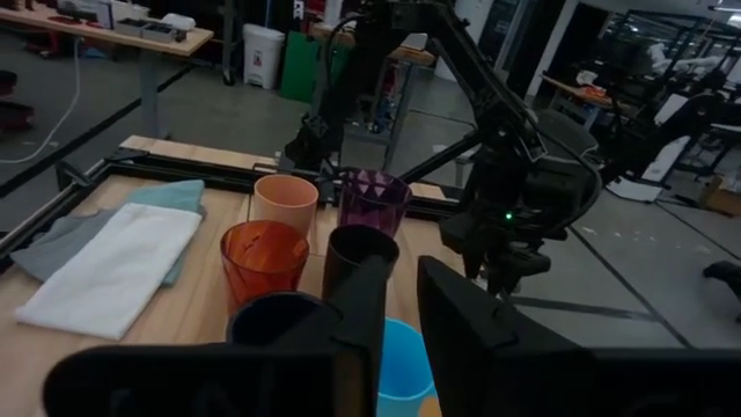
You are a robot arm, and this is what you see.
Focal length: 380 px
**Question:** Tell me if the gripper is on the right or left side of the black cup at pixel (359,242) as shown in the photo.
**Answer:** right

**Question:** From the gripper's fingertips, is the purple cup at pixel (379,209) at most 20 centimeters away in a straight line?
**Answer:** No.

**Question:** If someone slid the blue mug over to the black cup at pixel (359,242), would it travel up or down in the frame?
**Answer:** up

